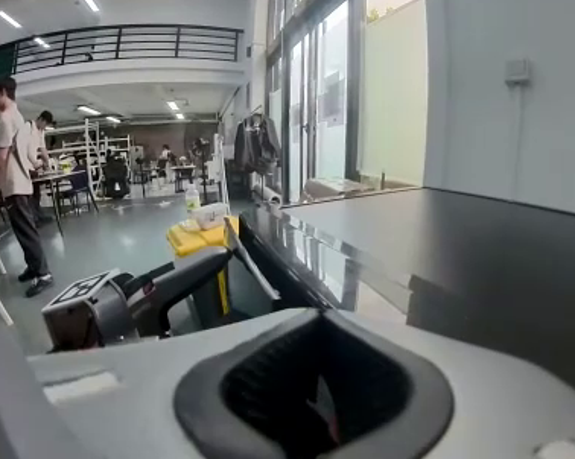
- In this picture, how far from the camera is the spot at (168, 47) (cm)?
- Around 372.0 centimeters.
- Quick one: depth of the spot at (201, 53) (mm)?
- Around 4000 millimeters.
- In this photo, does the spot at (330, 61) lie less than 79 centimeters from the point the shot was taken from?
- No.
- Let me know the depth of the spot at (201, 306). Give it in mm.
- Around 1117 millimeters.
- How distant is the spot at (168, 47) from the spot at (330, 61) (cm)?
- Around 408.7 centimeters.
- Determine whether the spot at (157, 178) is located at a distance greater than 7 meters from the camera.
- No.
